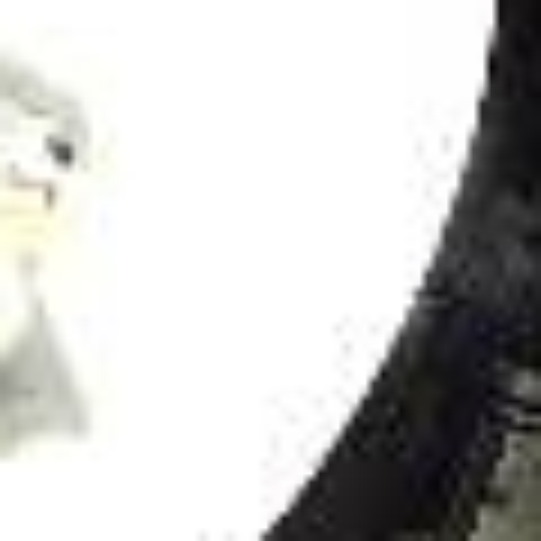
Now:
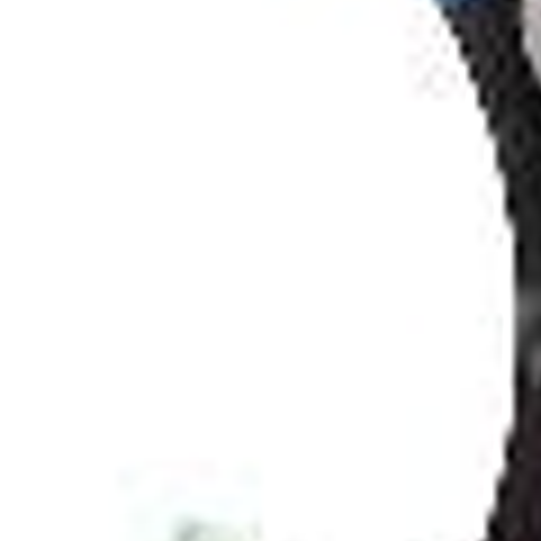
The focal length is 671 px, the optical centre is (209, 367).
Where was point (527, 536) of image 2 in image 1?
[409, 374]
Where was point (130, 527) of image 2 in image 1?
out of view
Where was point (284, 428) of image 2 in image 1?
out of view
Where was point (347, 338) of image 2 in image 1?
out of view
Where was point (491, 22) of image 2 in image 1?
out of view
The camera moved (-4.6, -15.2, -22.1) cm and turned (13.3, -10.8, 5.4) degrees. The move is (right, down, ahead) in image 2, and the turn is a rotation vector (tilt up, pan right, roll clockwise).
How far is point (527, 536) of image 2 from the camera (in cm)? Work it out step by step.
Same point in image 1: (409, 374)
Lens distortion: too large to triangulate
Depth by eye ≈ 190.0 cm
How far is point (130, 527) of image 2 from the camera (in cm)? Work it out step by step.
Same point in image 1: out of view, so can't triangulate
Depth by eye ≈ 45.2 cm
